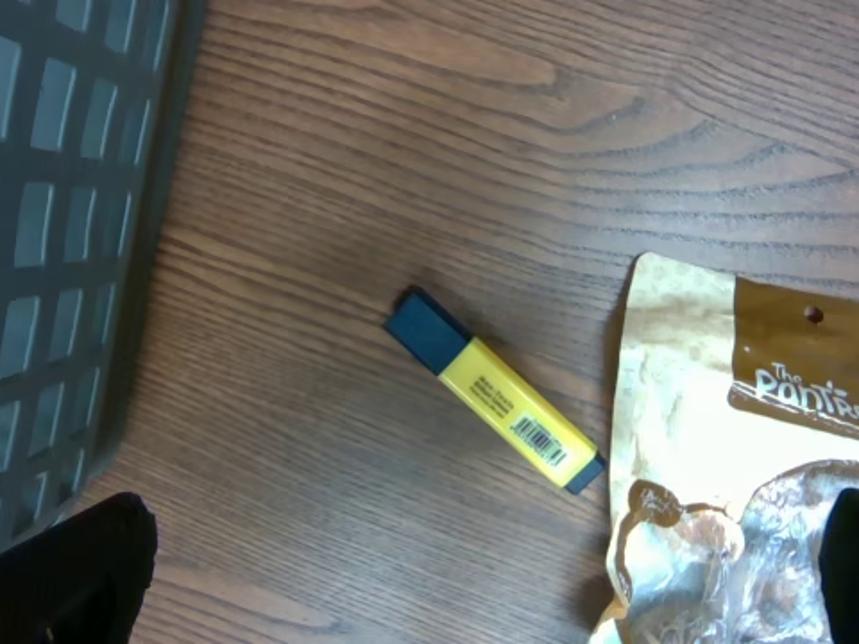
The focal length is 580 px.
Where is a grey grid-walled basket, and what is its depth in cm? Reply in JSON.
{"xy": [36, 83], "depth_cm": 15.6}
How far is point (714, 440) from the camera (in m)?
0.233
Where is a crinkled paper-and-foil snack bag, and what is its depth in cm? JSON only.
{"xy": [800, 396], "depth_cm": 22.4}
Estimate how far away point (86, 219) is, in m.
0.198
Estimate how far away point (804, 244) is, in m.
0.249
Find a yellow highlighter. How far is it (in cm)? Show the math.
Location: (433, 337)
Opposite edges: (399, 304), (591, 479)
Span in the image = √((591 - 399)² + (479 - 304)²) = 260 px
True span ≈ 11.4 cm
Distance from the camera = focal length × true span / span in the image = 580 × 11.4 / 260 = 25.4 cm
